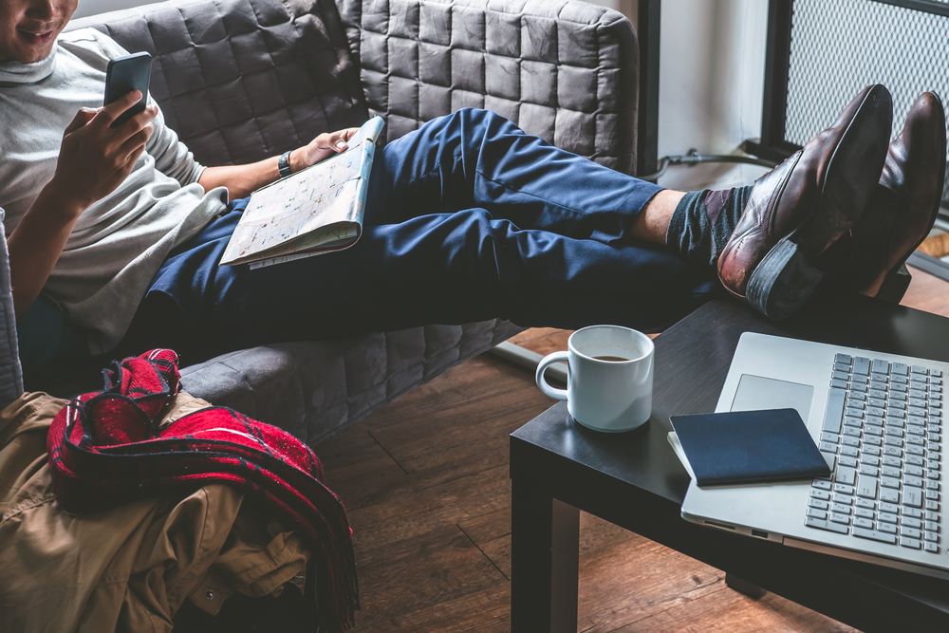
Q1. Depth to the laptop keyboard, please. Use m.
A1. 1.06

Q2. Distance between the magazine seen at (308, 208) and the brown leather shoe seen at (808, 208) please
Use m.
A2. 0.62

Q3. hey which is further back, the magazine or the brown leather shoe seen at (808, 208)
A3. magazine

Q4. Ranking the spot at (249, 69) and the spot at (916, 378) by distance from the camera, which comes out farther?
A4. spot at (249, 69)

